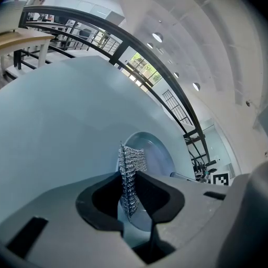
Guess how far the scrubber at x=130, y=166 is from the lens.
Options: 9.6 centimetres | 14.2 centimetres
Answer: 9.6 centimetres
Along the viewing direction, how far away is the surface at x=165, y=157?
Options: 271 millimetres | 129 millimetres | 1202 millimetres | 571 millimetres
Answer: 271 millimetres
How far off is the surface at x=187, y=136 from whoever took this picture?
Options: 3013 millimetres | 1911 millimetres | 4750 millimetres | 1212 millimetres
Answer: 1212 millimetres
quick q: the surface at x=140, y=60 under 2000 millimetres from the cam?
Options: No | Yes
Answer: No
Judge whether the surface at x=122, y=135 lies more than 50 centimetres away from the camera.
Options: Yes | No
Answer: No
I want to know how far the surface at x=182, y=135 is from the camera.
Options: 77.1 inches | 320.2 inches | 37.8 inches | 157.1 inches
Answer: 37.8 inches
